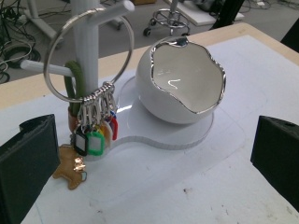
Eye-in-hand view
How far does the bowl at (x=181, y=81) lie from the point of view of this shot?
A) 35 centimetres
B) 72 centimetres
A) 35 centimetres
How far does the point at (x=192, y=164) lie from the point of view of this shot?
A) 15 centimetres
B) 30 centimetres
B) 30 centimetres
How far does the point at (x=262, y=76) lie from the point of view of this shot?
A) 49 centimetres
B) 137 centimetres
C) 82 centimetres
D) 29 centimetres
A) 49 centimetres
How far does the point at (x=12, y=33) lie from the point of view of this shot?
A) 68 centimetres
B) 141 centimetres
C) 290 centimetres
B) 141 centimetres
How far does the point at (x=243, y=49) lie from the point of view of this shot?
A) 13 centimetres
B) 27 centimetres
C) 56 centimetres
C) 56 centimetres
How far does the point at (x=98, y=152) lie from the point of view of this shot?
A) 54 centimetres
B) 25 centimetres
B) 25 centimetres
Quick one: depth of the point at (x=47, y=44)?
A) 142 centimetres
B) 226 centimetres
A) 142 centimetres
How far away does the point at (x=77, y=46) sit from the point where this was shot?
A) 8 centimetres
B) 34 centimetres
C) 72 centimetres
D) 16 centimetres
D) 16 centimetres
